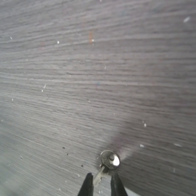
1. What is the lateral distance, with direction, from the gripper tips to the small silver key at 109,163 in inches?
Right by 0.2 inches.
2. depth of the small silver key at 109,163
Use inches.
Approx. 3.9 inches.
